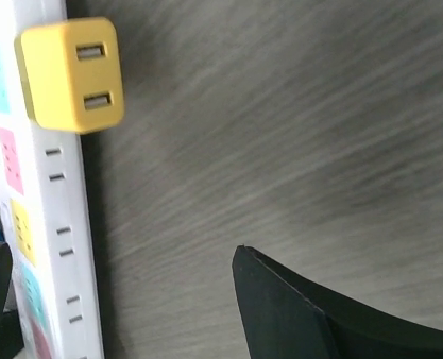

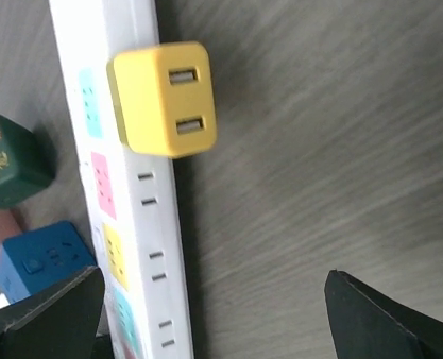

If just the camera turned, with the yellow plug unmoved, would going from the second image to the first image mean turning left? no
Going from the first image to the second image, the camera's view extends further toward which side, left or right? left
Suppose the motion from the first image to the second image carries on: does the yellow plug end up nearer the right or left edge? right
